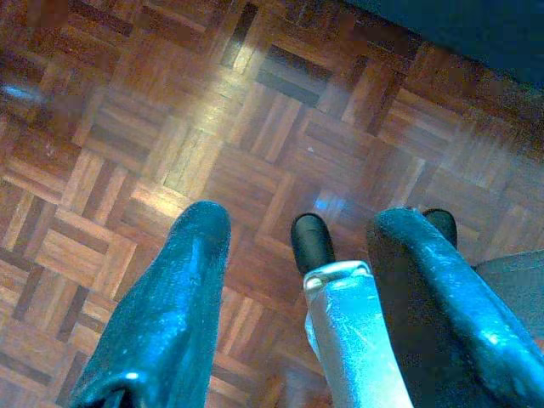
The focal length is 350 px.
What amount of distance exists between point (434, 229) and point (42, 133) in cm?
79.3

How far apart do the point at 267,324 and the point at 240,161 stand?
1.059 feet

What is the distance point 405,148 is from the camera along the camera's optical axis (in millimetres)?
646

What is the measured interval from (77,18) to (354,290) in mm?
745

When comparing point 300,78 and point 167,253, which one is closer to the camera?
point 167,253

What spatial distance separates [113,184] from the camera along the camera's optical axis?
682 mm

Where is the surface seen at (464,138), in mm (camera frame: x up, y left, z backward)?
(118, -360, -641)

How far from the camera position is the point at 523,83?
62.9 cm

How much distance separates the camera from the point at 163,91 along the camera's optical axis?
2.177ft

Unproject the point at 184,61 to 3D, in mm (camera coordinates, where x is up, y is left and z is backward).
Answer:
(266, 165, -658)

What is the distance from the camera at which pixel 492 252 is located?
25.48 inches

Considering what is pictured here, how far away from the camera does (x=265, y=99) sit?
0.654 meters

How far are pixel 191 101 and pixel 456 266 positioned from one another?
0.656 metres

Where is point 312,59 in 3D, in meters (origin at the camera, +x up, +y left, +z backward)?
(0.265, -0.076, -0.645)

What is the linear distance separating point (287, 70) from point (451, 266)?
63.6 centimetres

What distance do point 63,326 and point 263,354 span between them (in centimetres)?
41.6

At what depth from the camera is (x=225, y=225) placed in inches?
3.69

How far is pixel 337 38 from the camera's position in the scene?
64.1 cm

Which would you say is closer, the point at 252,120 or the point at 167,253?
the point at 167,253

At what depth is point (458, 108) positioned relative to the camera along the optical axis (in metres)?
0.638
